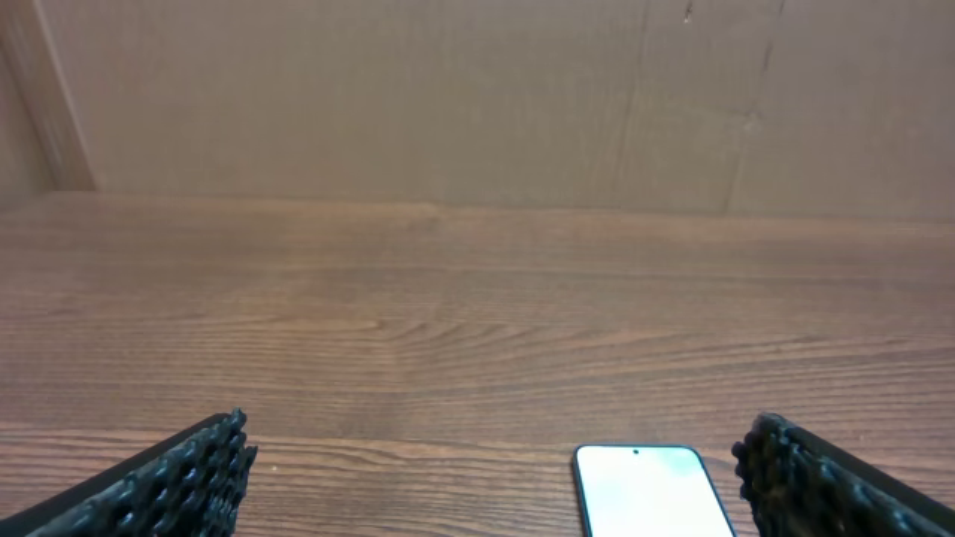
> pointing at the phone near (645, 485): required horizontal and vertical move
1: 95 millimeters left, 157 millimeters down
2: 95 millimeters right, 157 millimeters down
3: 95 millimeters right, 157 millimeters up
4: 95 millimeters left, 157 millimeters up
2: 95 millimeters right, 157 millimeters down
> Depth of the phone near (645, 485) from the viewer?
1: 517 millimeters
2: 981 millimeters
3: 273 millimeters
3: 273 millimeters
